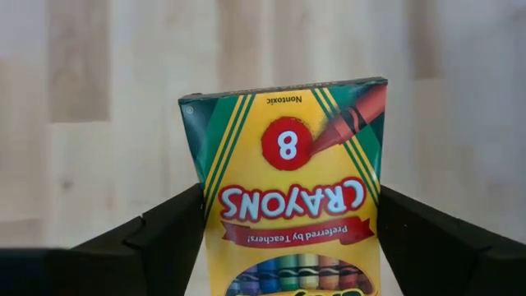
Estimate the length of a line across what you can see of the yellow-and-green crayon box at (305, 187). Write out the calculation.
True span ≈ 6.1 cm
Endpoints: (202, 187), (379, 187)
Apparent span = 379 − 202 = 177 px
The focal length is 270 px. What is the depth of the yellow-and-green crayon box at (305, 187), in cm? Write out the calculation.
Distance from the camera = focal length × true span ÷ apparent span = 270 × 6.1 ÷ 177 = 9.3 cm
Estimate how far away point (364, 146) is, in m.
0.09
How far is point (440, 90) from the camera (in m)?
0.25
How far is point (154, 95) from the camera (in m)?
0.22
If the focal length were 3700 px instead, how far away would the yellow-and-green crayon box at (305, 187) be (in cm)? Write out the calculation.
Distance from the camera = focal length × true span ÷ apparent span = 3700 × 6.1 ÷ 177 = 127.5 cm
